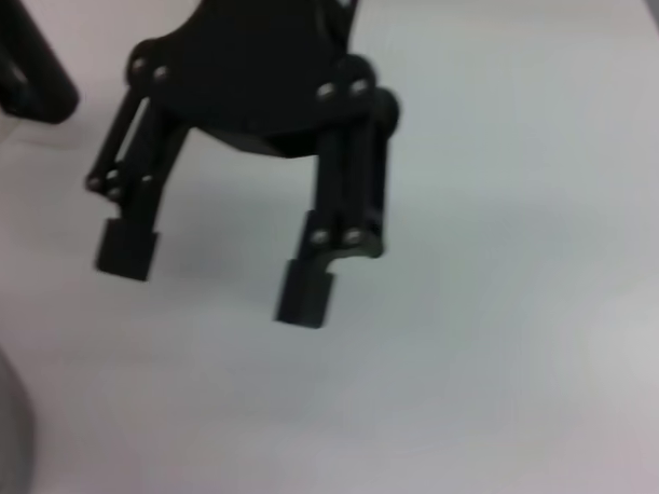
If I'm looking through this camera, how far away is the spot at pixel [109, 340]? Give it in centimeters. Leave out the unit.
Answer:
29
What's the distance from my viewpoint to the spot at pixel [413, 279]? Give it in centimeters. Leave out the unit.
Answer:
31
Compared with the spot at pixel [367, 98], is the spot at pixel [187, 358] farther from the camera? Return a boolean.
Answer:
True
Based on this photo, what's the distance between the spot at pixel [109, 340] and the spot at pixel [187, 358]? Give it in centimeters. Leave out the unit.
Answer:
4
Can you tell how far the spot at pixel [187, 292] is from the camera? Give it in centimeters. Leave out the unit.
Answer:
31
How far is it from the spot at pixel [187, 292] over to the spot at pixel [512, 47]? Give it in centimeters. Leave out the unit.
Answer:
26
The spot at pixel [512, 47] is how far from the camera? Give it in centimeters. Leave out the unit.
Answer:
42
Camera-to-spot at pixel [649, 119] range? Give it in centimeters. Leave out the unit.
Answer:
39
